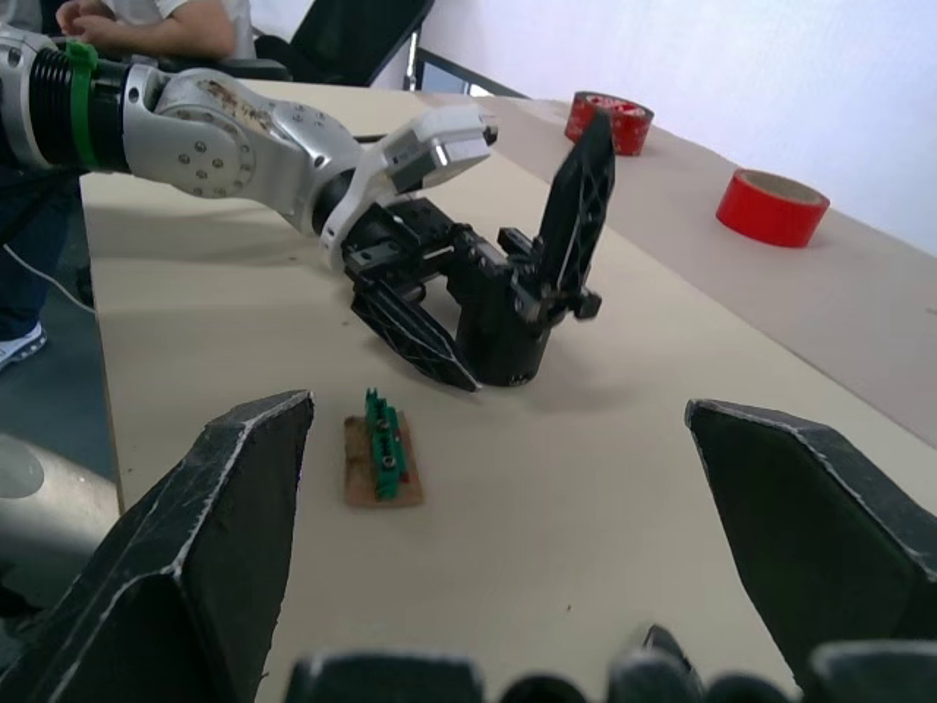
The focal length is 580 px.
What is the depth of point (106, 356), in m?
0.258
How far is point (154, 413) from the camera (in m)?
0.236
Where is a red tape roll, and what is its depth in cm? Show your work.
Location: (769, 208)
Opposite edges: (727, 190), (816, 228)
Size in the image = sqrt((816 - 727)^2 + (228 - 190)^2) = 97 px
Physical size: about 9.2 cm
Distance from the camera = focal length * physical size / size in the image = 580 * 9.2 / 97 = 55.0 cm
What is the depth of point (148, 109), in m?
0.292
